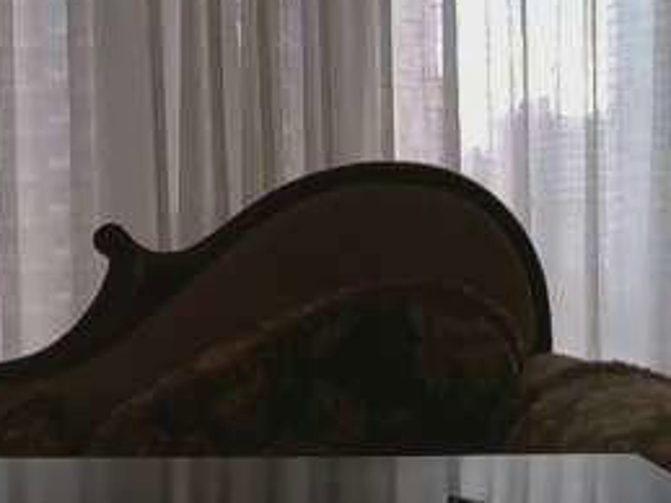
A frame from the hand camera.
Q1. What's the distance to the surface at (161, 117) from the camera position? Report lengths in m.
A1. Somewhere near 2.43 metres.

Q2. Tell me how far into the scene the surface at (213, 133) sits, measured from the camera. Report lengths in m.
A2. I'd say 2.45 metres.

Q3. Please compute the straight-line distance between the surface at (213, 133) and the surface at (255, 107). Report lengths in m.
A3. 0.12 metres or so.

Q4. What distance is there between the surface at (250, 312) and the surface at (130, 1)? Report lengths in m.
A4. Looks like 1.01 metres.

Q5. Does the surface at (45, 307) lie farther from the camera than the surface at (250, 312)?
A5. yes

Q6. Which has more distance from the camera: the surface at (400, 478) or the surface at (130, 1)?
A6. I'd go with the surface at (130, 1).

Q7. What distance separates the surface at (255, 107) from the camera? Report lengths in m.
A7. Around 2.45 metres.

